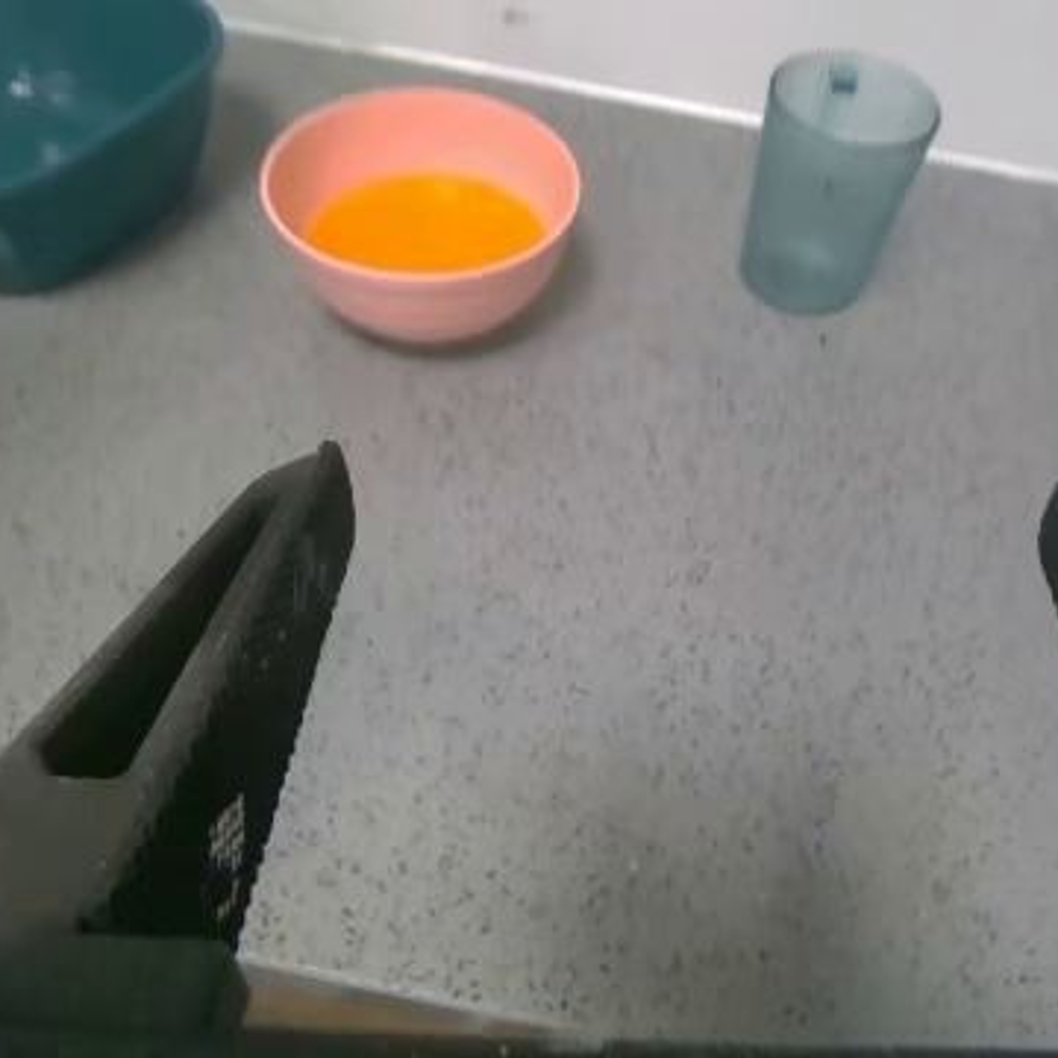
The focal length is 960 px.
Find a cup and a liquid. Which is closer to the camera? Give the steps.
Cup: pixel (833, 183), depth ≈ 45.3 cm
Liquid: pixel (418, 218), depth ≈ 50.5 cm
Compare the depths: 45.3 < 50.5
Answer: cup
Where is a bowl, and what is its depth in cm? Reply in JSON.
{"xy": [336, 271], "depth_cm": 41.4}
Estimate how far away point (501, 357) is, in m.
0.487
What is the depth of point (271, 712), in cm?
9.4
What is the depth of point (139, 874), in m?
0.070
